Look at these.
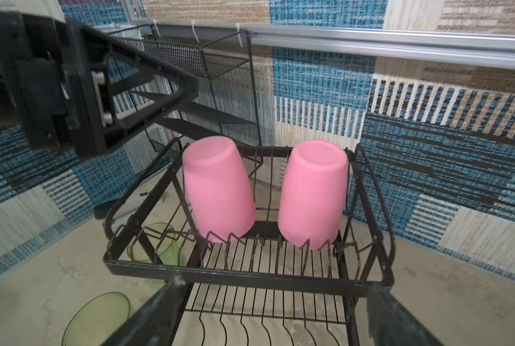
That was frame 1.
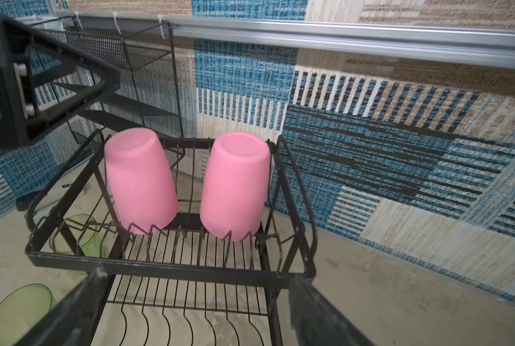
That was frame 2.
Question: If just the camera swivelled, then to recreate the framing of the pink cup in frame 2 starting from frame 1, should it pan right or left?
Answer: Right.

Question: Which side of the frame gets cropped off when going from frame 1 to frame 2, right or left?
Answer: Left.

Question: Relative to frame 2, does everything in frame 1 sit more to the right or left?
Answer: Right.

